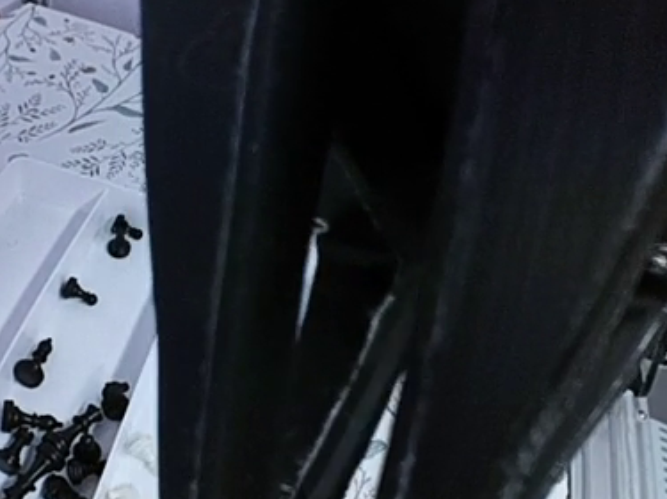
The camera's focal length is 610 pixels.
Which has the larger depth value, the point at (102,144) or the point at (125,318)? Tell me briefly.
The point at (102,144), by depth.
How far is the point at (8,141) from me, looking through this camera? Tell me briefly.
Roughly 48.2 centimeters.
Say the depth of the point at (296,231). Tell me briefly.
About 5.6 centimeters from the camera.
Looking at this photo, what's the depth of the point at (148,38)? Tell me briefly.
About 6.3 centimeters from the camera.
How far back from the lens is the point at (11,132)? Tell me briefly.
Depth: 49.1 centimeters.
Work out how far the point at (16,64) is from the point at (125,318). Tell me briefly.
36.0 centimeters or so.
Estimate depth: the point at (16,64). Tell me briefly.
56.8 centimeters or so.
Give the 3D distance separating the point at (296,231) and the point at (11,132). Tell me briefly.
Looks like 53.2 centimeters.
